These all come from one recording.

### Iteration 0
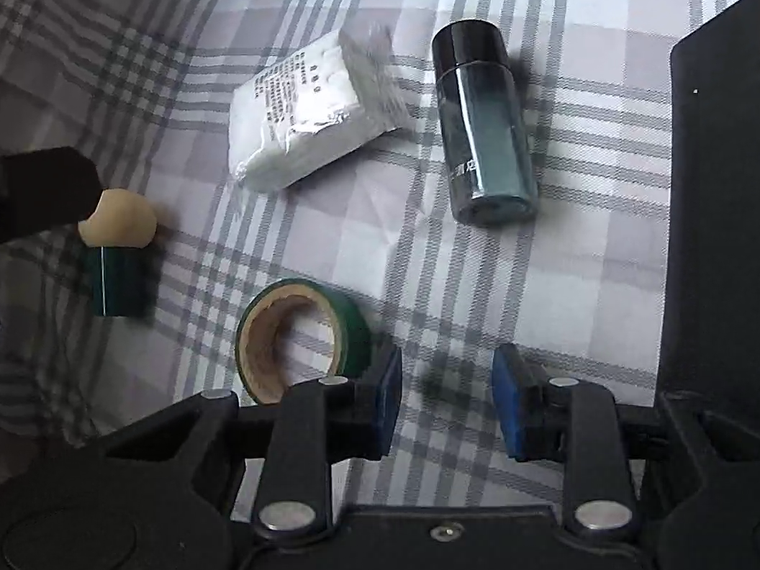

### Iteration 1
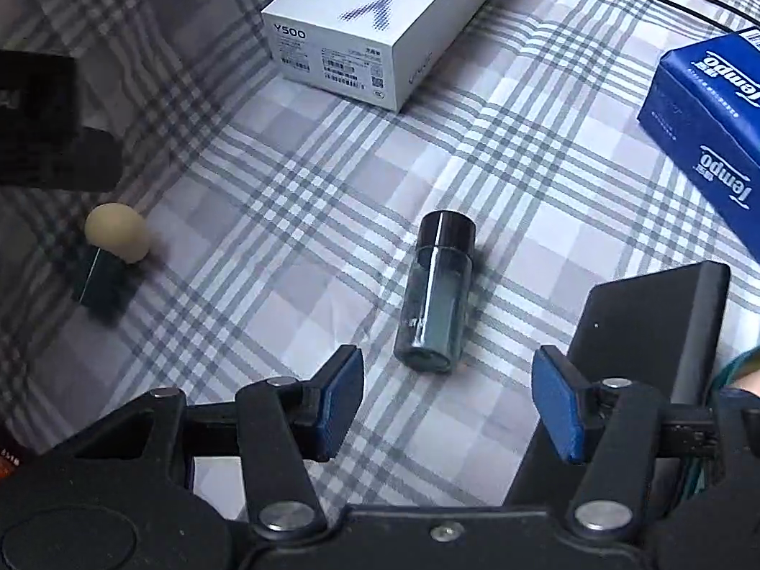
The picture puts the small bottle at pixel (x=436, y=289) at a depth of 0.227 m.
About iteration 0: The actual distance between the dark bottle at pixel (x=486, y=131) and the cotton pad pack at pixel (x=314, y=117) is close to 0.063 m.
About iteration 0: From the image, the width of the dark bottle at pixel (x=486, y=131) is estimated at 0.027 m.
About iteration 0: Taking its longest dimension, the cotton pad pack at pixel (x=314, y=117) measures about 0.072 m.
